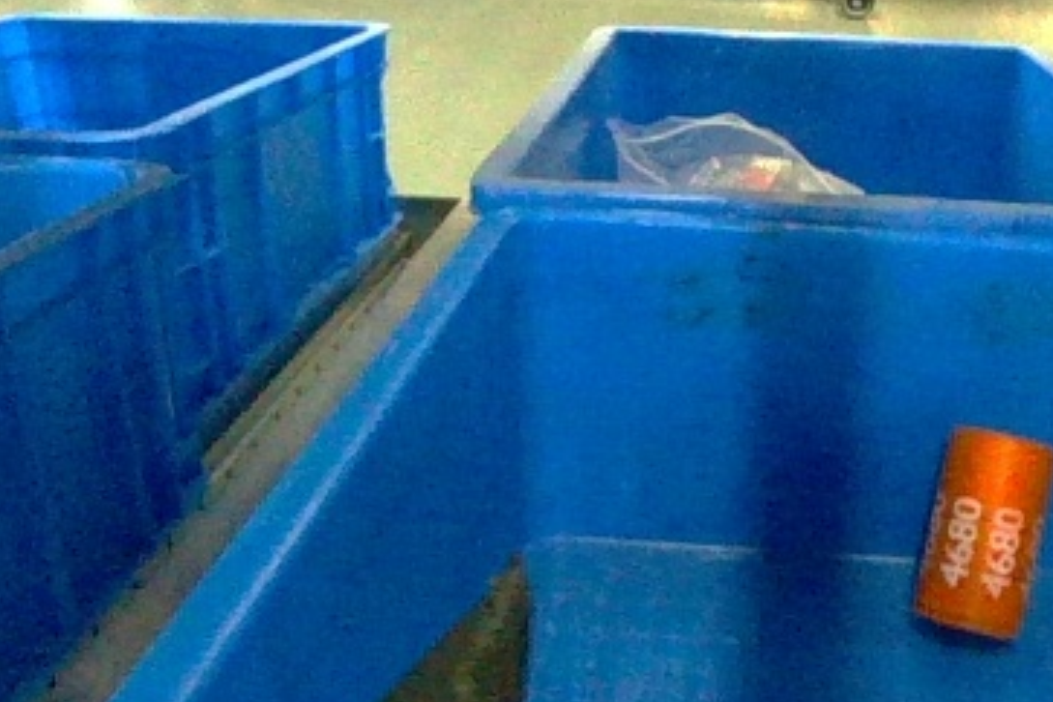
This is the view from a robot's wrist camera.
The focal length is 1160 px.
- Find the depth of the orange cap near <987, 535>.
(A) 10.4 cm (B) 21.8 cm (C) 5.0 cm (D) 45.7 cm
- D
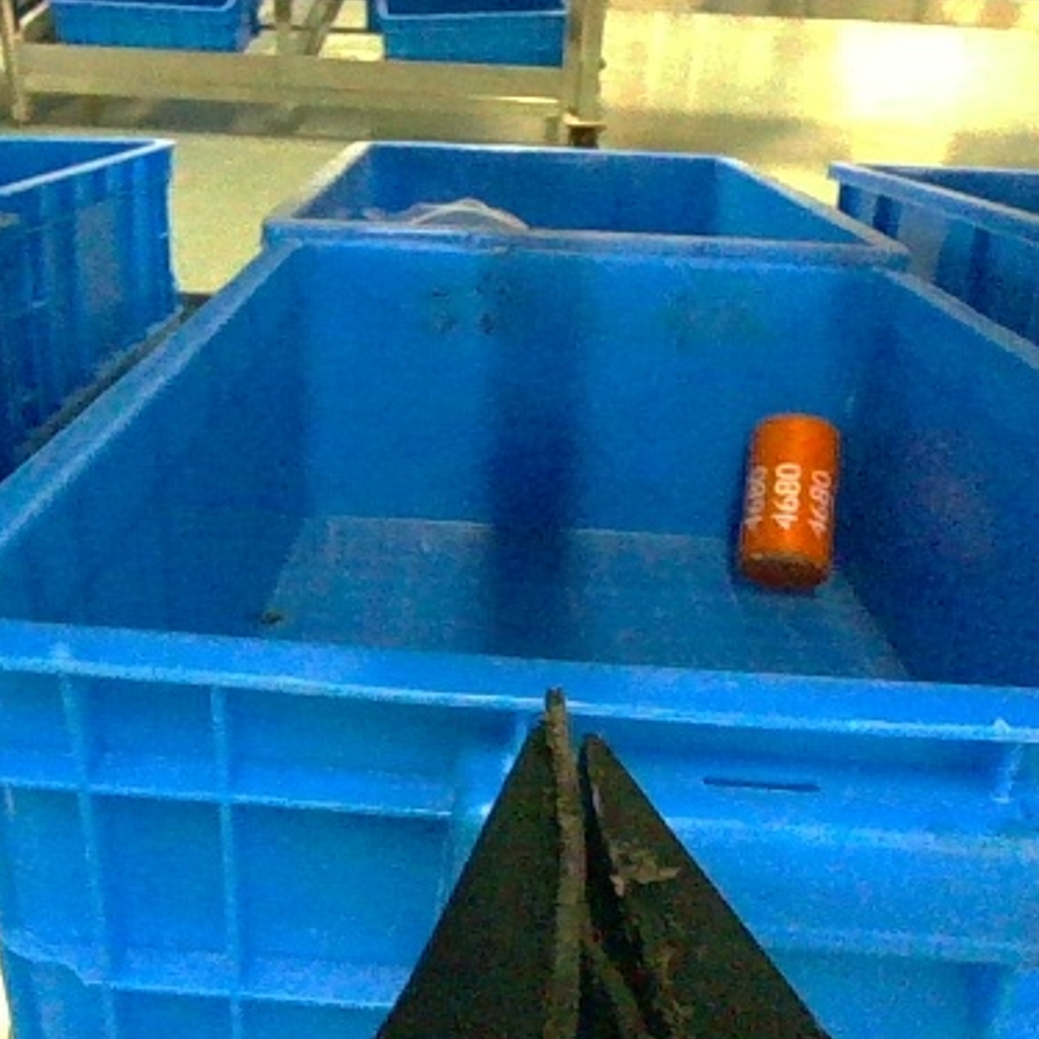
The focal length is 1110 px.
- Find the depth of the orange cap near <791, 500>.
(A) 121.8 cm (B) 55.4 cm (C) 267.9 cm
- B
